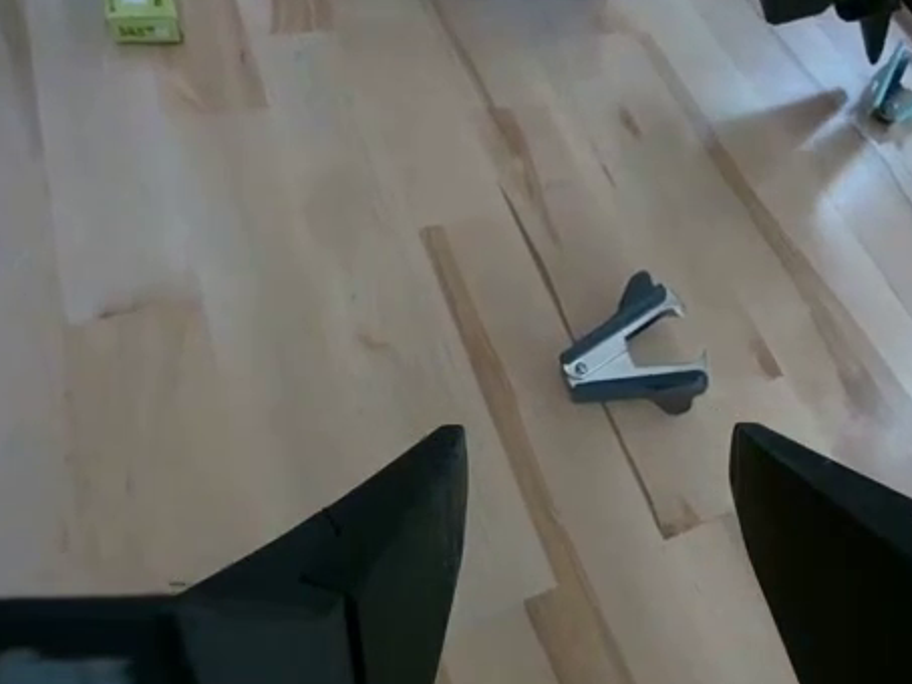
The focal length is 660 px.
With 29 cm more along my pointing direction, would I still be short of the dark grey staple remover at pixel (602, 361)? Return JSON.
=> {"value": false}
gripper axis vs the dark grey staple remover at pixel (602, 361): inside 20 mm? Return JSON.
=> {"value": false}
